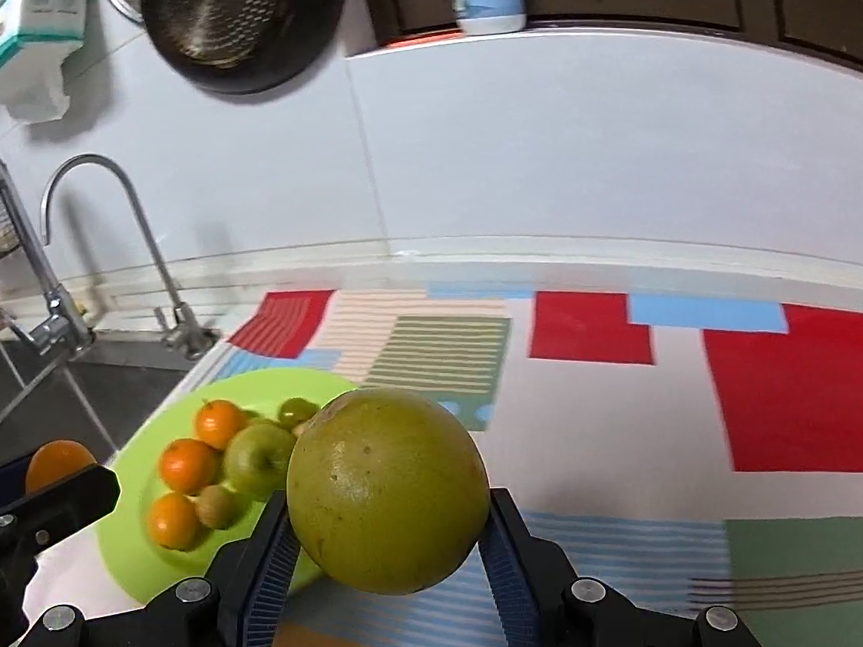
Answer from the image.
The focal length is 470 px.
Input: Moving the yellow-green fruit at (388, 486) toward the lime green plate at (145, 569): is that a move to the left or to the right in this view?
Output: left
Input: to bring the yellow-green fruit at (388, 486) to the green apple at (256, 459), closer to camera or farther from camera?
Output: farther
Input: Direction in the image for moving the lime green plate at (145, 569) to the green apple? Answer up or down.
Output: up
Input: Would a person carrying the green apple over to the yellow-green fruit at (388, 486) have to move it toward the right or the left side of the photo?
Output: right
Input: if the fingers only open to 6 cm, is the yellow-green fruit at (388, 486) too wide for them? Yes or no?
Output: no
Input: i need to know: does the yellow-green fruit at (388, 486) go farther from the camera or closer to the camera when it's moved to the lime green plate at (145, 569)?
Output: farther
